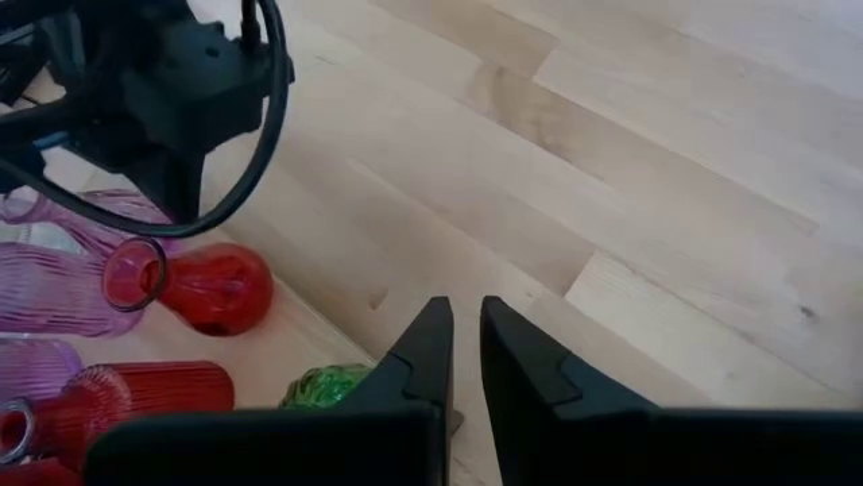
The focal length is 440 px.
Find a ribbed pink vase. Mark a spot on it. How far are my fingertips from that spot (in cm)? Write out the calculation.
Where the fingertips would meet: pixel (471, 316), depth ≈ 10.9 cm
Ribbed pink vase: pixel (51, 301), depth ≈ 30.7 cm
Ahead = object depth - fingertip depth = 30.7 - 10.9 = 19.8 cm
Right of the fingertips ≈ -27.8 cm
Down from the fingertips ≈ 2.4 cm
Straight-line distance = √(ahead² + right² + down²) = √(19.8² + (-27.8)² + 2.4²) = 34.2 cm
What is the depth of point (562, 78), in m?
0.366
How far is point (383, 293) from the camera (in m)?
0.361
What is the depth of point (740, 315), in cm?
29.4
